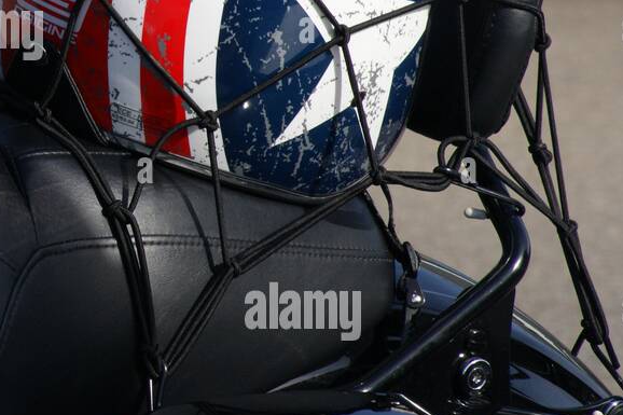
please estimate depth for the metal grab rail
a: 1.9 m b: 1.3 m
b: 1.3 m
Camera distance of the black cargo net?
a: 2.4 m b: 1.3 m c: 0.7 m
b: 1.3 m
